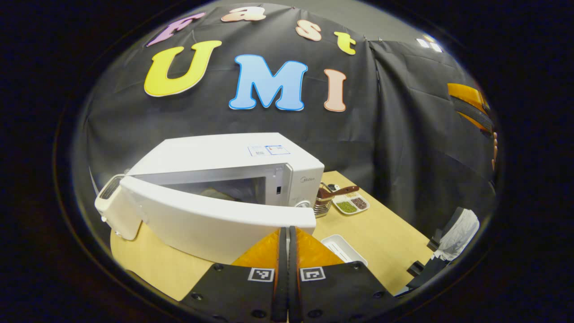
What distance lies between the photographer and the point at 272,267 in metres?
0.070

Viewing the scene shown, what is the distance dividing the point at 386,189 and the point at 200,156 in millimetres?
1087

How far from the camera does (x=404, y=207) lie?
733 mm

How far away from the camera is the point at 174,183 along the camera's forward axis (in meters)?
0.201

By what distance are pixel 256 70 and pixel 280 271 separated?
721mm

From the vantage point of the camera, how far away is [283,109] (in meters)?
0.636

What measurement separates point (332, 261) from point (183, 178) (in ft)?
0.851

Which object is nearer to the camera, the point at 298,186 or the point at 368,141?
the point at 298,186

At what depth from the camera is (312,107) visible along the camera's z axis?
691mm

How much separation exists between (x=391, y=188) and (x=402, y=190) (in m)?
0.095

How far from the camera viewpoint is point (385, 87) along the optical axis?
69.5 cm

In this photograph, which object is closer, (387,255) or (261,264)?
(261,264)

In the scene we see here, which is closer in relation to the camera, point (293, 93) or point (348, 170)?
point (293, 93)

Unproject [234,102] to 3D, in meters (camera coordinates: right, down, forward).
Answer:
(-0.223, -0.303, 0.528)

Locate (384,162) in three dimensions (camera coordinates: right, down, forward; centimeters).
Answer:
(68.0, -1.6, 84.0)

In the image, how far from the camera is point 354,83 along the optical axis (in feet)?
2.365

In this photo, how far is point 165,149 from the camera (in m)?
0.288
